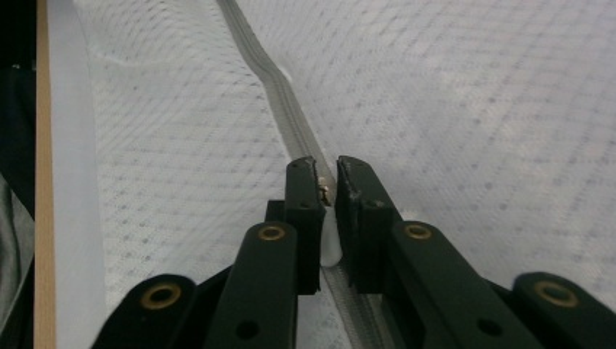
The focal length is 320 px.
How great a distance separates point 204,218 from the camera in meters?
0.122

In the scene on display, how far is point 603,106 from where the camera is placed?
10.6 centimetres

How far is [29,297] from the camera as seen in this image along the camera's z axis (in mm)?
197

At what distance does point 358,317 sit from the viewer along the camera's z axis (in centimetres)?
8.4

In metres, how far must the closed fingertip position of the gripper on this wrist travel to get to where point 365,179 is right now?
0.026

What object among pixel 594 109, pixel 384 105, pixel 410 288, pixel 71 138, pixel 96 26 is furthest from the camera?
pixel 96 26

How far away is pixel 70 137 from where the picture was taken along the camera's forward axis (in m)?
0.173

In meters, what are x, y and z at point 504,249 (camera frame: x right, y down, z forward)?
(0.065, 0.025, 0.103)

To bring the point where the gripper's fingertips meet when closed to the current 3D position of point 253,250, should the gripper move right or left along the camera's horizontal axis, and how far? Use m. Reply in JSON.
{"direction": "left", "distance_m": 0.019}

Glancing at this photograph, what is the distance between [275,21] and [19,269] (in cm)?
23.2

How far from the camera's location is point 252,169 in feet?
0.408

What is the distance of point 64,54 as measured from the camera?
20.7 centimetres

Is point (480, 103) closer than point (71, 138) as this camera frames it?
Yes

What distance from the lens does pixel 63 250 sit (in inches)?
5.57

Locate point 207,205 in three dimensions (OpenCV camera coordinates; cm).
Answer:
(-3.9, 1.2, 12.4)

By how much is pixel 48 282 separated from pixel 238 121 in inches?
4.43

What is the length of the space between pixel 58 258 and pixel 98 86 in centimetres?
10.2

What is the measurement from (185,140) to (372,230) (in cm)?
10.6

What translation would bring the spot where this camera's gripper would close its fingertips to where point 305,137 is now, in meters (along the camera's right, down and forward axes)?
(-0.009, -0.021, 0.014)

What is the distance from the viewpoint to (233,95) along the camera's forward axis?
0.150 metres

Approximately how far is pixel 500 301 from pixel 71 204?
17.8cm

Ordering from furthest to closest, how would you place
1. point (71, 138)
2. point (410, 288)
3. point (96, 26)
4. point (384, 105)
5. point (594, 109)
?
1. point (96, 26)
2. point (71, 138)
3. point (384, 105)
4. point (594, 109)
5. point (410, 288)

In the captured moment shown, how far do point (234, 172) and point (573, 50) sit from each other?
13.5 centimetres

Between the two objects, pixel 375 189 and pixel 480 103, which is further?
pixel 480 103

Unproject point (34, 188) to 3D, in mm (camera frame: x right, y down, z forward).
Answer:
(-193, 10, 221)

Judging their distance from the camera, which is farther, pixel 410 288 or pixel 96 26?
pixel 96 26

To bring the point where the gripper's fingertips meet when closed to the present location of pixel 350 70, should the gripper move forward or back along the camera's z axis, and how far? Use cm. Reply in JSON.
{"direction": "forward", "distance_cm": 3.7}
